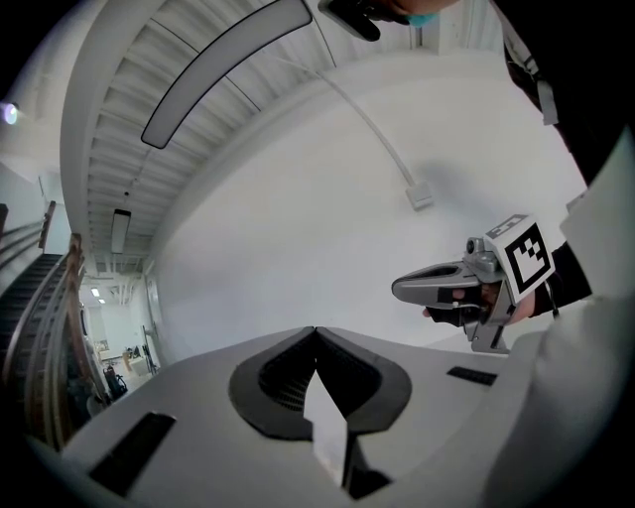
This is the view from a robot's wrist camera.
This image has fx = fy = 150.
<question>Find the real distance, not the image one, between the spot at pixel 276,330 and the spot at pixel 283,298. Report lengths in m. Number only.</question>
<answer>0.199</answer>
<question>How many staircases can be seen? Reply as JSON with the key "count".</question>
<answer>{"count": 1}</answer>
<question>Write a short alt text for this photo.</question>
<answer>A fisheye view past black gripper jaws shows a person's hand holding another grey gripper with a black-and-white marker on it, in a white room.</answer>
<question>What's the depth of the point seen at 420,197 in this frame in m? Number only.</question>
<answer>0.475</answer>
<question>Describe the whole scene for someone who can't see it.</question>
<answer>A wide fisheye camera looks out over a pair of black gripper jaws towards a plain white wall and a ribbed white ceiling with long light fixtures. On the right, a hand holds a grey gripper device carrying a patterned marker. On the left, a staircase with railings sits beside a passage leading to a bright area further back.</answer>
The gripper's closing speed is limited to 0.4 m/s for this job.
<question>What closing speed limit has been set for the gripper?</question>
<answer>The gripper's closing speed is limited to 0.4 m/s.</answer>
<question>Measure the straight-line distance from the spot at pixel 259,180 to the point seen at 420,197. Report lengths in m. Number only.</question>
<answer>0.868</answer>
